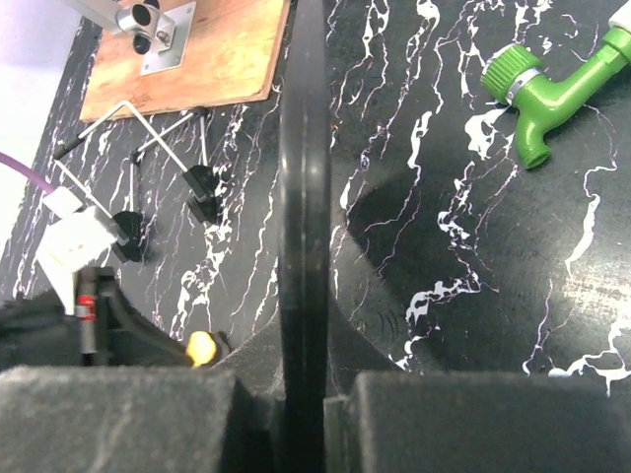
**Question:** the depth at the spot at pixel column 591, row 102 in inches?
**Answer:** The camera is 11.9 inches from the spot at pixel column 591, row 102.

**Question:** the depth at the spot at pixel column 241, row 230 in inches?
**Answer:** The camera is 18.7 inches from the spot at pixel column 241, row 230.

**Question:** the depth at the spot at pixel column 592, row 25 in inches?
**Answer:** The camera is 12.3 inches from the spot at pixel column 592, row 25.

